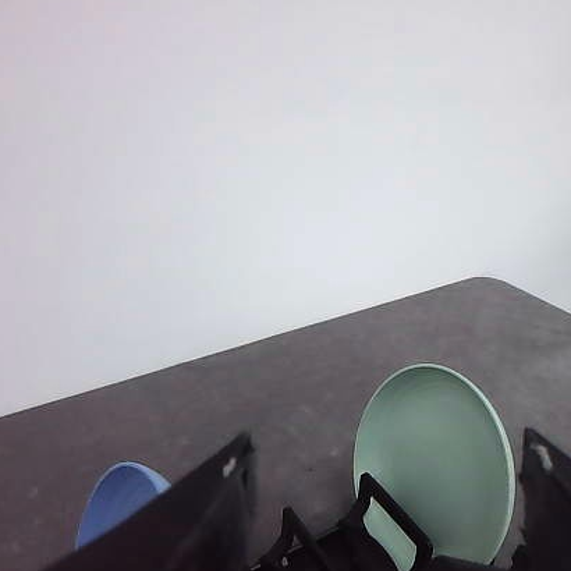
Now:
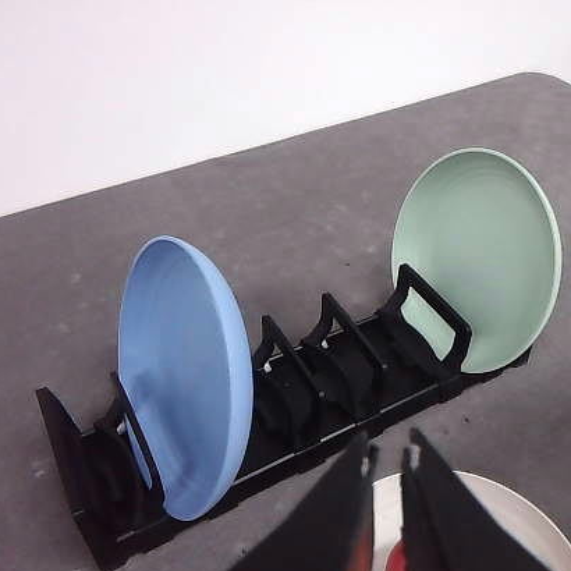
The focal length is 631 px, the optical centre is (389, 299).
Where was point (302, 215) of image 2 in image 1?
[267, 418]
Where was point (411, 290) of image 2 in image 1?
[372, 500]
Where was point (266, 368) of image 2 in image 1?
out of view
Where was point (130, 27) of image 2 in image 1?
[115, 251]
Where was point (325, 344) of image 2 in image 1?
[284, 561]
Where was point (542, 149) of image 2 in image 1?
[495, 349]
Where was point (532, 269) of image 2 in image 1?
[487, 480]
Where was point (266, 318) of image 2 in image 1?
hidden
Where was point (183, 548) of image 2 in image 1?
out of view
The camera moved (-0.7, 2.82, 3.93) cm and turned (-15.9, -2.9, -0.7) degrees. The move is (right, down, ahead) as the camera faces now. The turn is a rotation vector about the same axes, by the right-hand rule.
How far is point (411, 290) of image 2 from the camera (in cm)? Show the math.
In image 1: (372, 500)
Lens distortion: small
With the camera's turn undone = (372, 500) rotated by (15.9, 2.9, 0.7) degrees = (403, 318)
Disparity in y = 318 - 290 = 28 px
Pixels from centre = 318 - 299 = 19 px
Depth = (focal length * move down - pixels from centre * move ahead) / disparity = (631 * 2.82 - 19 * 3.93) / 28 = (1779.42 - 74.67) / 28 = 1704.75 / 28 = 60.9 cm
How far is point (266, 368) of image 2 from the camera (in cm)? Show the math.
In image 1: out of view, so can't triangulate
Depth: about 55.6 cm
